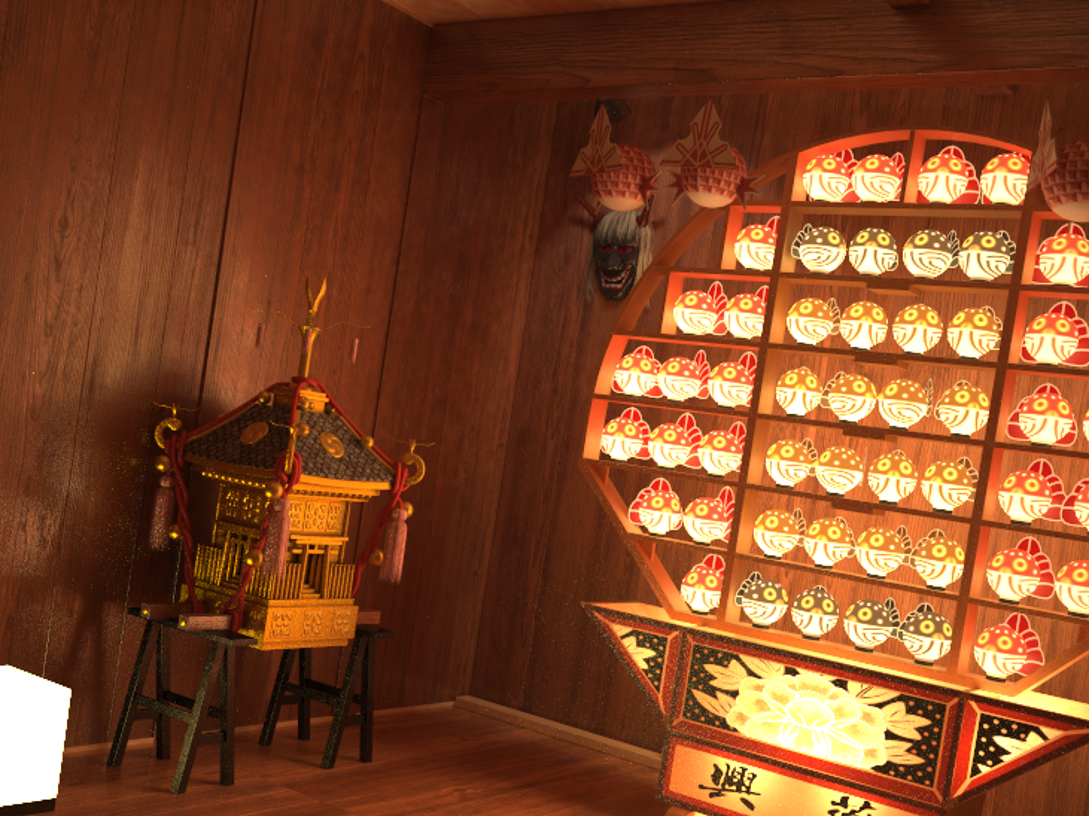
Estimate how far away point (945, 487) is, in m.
3.72
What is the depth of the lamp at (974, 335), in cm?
376.4
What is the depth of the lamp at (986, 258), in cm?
375.9
